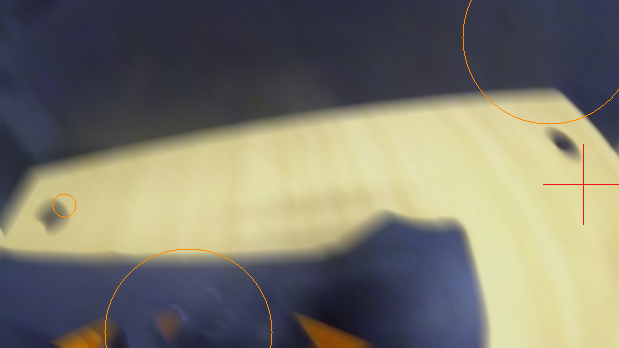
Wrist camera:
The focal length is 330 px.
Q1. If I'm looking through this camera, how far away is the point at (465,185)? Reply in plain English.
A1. Measured from the camera, the point at (465,185) is 39.3 centimeters away.

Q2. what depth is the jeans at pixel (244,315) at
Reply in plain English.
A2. The camera depth at the jeans at pixel (244,315) is 25.5 centimeters.

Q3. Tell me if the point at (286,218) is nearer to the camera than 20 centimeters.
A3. No

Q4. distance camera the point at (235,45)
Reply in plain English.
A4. From where the picture was taken, the point at (235,45) is about 38.5 centimeters away.

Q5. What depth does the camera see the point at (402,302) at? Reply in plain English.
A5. The range from the camera to the point at (402,302) is 22.8 centimeters.

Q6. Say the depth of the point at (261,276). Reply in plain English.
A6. From where the picture was taken, the point at (261,276) is about 30.0 centimeters away.

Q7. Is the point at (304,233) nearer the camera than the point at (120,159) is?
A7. Yes

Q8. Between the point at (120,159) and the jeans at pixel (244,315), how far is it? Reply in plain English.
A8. Taking depth into account, the jeans at pixel (244,315) and the point at (120,159) are 42.3 centimeters apart.

